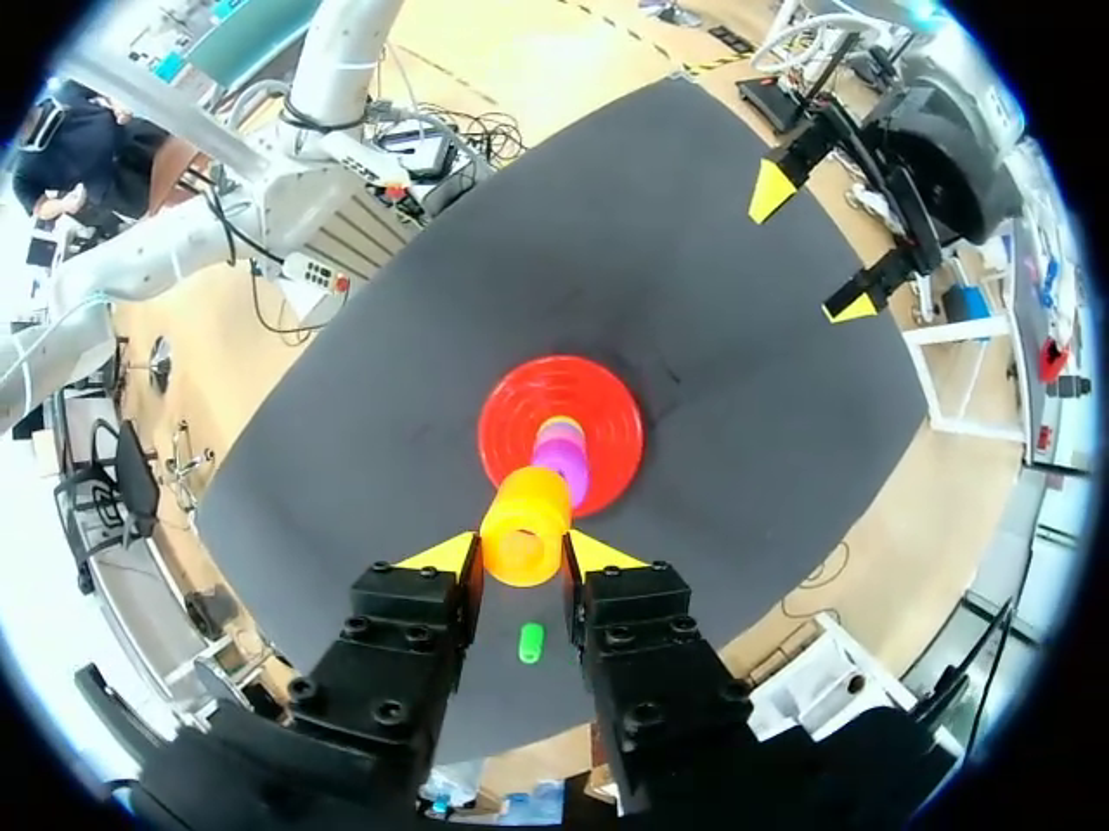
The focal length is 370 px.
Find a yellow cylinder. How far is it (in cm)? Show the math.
Pixel: (525, 523)
Edges: (486, 516), (562, 536)
Apparent size = √((562 − 486)² + (536 − 516)²) = 79 px
Actual size ≈ 2.5 cm
Depth = focal length × actual size / apparent size = 370 × 2.5 / 79 = 11.7 cm
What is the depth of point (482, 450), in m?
0.380
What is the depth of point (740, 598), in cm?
36.5
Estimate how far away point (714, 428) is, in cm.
36.6
